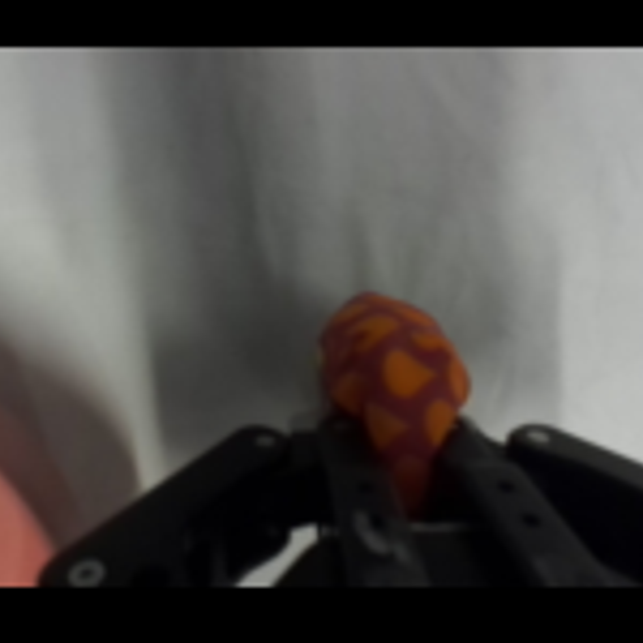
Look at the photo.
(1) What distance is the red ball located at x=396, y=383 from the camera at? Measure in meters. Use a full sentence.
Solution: Seen from the camera, the red ball located at x=396, y=383 lies at a depth of 0.117 m.
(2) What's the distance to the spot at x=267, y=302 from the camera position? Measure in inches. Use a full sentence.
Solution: The spot at x=267, y=302 has a depth from the camera of 6.4 in.
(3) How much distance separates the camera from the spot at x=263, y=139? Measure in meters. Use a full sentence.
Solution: The camera is separated from the spot at x=263, y=139 by 0.155 m.
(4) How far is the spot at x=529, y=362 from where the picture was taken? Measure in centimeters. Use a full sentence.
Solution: The spot at x=529, y=362 sits 17.7 cm from the camera.
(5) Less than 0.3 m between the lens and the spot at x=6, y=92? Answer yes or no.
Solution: Yes
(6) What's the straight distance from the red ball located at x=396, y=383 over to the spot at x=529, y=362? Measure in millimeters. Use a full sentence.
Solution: The distance from the red ball located at x=396, y=383 to the spot at x=529, y=362 is 79 mm.
